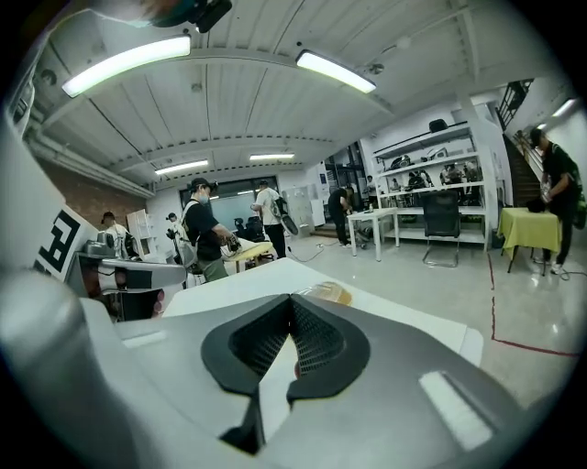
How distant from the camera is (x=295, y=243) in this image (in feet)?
14.23

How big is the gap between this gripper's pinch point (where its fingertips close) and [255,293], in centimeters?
44.1

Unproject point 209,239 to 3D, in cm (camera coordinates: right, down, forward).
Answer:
(-75.2, 9.3, 114.1)

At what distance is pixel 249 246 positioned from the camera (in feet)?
5.04

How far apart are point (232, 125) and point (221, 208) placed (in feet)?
9.77

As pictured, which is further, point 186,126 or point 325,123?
point 325,123

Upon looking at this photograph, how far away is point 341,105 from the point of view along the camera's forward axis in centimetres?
208.0

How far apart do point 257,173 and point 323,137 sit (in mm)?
2600

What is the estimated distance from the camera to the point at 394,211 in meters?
2.16

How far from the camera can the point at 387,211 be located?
6.797 feet

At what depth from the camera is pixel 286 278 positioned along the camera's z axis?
0.55 metres

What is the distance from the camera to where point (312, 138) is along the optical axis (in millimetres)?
3401

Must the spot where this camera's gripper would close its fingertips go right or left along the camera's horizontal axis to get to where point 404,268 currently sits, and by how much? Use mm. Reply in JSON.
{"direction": "right", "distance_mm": 1540}

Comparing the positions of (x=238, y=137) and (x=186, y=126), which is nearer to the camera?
(x=186, y=126)

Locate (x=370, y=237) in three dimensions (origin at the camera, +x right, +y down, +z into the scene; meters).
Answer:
(1.892, 0.208, 3.142)

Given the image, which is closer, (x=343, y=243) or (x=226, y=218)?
(x=343, y=243)

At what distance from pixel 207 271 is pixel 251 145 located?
2855 millimetres

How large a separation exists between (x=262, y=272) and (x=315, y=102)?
9.379ft

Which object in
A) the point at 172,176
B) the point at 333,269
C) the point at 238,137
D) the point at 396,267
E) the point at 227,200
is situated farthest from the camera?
the point at 227,200

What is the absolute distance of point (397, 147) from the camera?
6.354 feet

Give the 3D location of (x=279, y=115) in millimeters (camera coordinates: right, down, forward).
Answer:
(-261, -2183, 2222)

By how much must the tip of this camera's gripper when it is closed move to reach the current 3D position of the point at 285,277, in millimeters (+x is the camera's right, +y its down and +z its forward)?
(-24, 151, 464)

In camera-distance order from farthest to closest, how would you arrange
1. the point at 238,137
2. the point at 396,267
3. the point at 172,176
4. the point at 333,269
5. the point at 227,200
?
the point at 227,200
the point at 172,176
the point at 238,137
the point at 333,269
the point at 396,267

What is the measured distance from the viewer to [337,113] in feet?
7.62

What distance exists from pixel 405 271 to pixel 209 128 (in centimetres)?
395.6

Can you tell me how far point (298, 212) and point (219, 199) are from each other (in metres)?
2.81

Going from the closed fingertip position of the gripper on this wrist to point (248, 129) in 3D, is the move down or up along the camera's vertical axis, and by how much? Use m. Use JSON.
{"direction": "up", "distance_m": 2.125}
